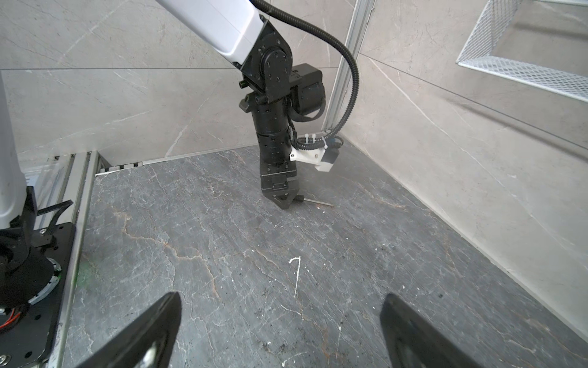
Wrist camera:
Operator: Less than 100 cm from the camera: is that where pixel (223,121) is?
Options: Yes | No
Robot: Yes
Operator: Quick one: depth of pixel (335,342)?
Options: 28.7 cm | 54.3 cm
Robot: 28.7 cm
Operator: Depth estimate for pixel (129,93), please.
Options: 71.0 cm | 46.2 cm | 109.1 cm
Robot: 46.2 cm
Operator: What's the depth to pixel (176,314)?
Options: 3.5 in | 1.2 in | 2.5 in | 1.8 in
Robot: 3.5 in
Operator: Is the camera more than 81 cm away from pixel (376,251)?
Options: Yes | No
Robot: No
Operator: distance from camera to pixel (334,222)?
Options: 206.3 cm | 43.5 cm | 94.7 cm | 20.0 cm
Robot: 43.5 cm
